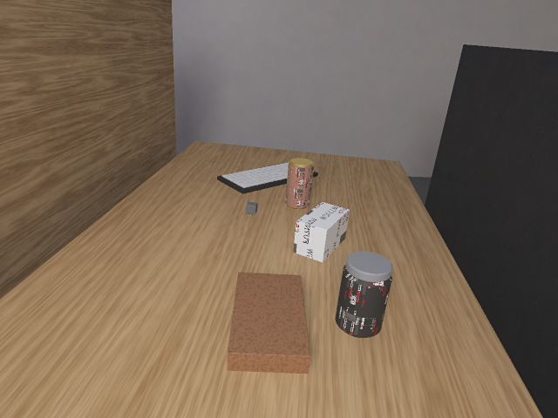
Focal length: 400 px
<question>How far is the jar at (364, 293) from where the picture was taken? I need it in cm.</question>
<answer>58.6 centimetres from the camera.</answer>
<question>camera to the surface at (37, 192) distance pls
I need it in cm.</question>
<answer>About 83.4 centimetres from the camera.</answer>
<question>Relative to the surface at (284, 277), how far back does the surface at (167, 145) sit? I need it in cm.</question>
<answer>Around 83.4 centimetres, I think.</answer>
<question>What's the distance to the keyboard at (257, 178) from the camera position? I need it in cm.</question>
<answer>Somewhere near 120.7 centimetres.</answer>
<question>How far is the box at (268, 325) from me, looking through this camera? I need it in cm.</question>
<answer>About 58.9 centimetres.</answer>
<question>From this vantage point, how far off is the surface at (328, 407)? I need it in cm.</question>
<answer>Maybe 50.5 centimetres.</answer>
